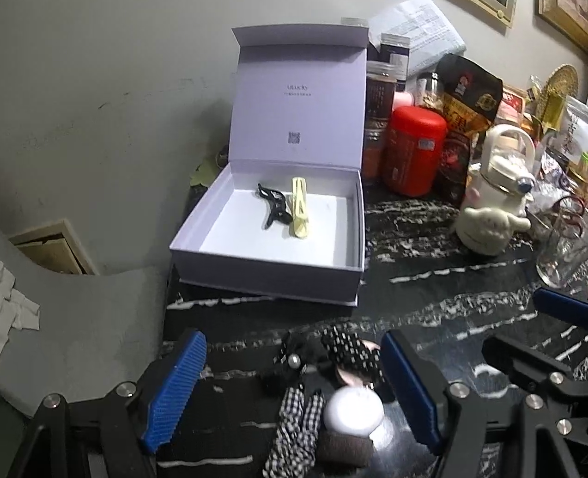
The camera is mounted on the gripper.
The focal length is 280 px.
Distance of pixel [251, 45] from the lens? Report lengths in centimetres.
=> About 42.6 centimeters.
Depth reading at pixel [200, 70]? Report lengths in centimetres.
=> About 49.4 centimeters.
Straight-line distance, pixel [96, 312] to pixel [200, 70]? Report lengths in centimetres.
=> About 66.6 centimeters.
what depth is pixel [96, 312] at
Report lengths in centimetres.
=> About 62.5 centimeters.
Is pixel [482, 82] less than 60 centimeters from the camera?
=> Yes.
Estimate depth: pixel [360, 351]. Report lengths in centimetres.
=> About 23.2 centimeters.
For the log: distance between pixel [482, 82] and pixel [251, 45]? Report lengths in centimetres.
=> About 41.0 centimeters.
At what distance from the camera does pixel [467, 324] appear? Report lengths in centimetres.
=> About 29.1 centimeters.
